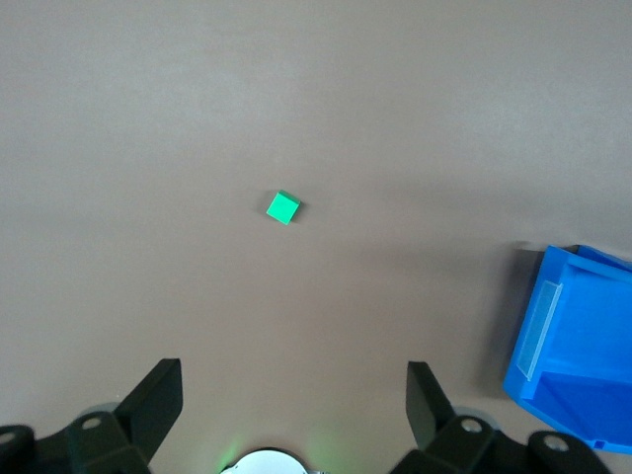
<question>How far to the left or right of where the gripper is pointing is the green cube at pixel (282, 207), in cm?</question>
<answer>4.2 cm to the left</answer>
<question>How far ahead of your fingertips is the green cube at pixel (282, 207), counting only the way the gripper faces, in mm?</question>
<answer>398 mm</answer>
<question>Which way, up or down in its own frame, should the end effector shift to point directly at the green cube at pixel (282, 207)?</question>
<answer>up</answer>
